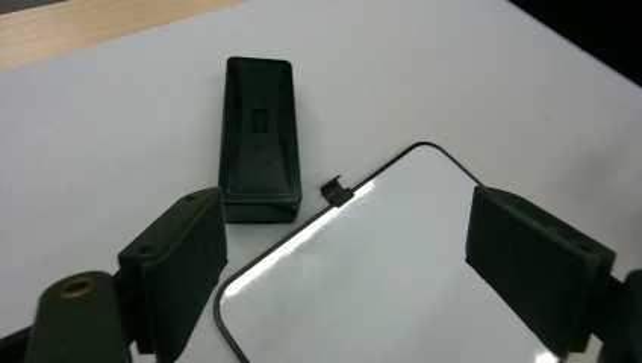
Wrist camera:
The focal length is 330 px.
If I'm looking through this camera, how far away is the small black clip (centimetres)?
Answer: 23 cm
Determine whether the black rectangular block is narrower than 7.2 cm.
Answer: yep
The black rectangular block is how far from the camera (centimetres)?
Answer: 21 cm
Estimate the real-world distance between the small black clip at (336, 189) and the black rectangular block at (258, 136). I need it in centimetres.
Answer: 6 cm
